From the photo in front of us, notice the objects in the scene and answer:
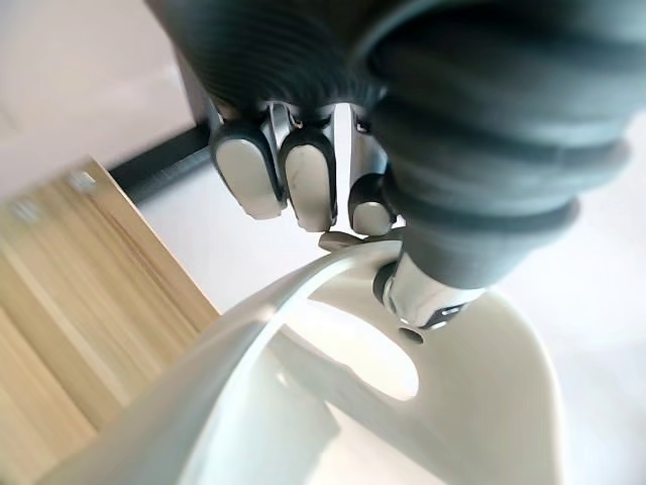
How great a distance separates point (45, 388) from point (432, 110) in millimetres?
155

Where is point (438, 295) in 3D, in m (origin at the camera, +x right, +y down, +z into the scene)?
(0.028, 0.011, 0.079)

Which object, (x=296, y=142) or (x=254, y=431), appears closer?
(x=296, y=142)

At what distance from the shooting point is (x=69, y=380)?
116 millimetres

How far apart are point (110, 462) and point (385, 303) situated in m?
0.093

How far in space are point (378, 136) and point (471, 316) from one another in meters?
0.102

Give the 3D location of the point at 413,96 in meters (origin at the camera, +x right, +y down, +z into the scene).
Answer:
(0.013, -0.025, 0.049)

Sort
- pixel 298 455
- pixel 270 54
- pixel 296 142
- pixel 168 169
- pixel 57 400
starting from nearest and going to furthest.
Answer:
1. pixel 270 54
2. pixel 296 142
3. pixel 57 400
4. pixel 298 455
5. pixel 168 169

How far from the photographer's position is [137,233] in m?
0.141

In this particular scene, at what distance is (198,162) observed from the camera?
0.194m

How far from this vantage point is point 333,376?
0.549 feet

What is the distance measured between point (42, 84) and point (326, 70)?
230mm

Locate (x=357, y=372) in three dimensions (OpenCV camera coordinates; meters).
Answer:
(0.015, 0.072, 0.182)

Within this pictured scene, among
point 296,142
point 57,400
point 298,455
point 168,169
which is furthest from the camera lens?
point 168,169

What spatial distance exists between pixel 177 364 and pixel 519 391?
14.1cm

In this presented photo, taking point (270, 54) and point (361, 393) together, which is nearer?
point (270, 54)

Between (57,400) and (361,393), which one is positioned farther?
(361,393)

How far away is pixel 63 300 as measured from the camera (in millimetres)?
123

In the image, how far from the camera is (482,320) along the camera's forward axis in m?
0.130

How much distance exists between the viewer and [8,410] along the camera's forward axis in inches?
3.66

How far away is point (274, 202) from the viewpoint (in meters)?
0.099

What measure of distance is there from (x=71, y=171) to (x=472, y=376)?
0.673 ft

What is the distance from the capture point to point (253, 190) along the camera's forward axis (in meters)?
0.093
